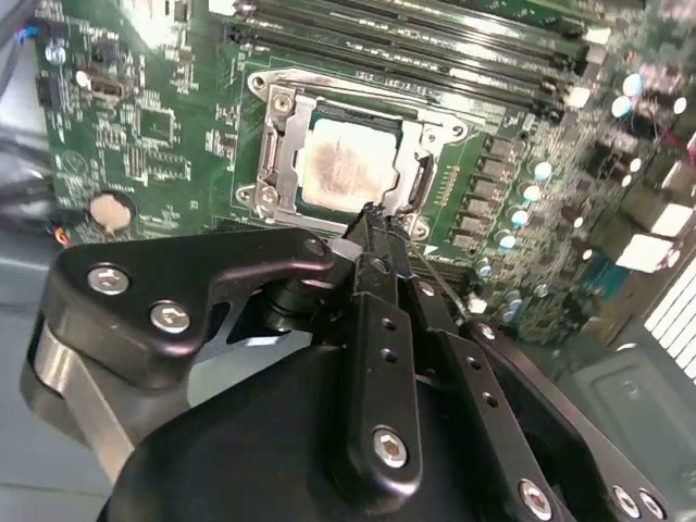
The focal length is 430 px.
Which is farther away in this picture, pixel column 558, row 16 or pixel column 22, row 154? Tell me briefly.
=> Pixel column 22, row 154 is further away.
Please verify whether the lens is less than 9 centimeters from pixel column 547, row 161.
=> no
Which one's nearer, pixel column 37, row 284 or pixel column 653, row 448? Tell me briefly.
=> The closer one is pixel column 653, row 448.
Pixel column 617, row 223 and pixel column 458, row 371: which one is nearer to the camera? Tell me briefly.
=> That's pixel column 458, row 371.
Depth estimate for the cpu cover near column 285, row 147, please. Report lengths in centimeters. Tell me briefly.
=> The camera is 20.0 centimeters from the cpu cover near column 285, row 147.
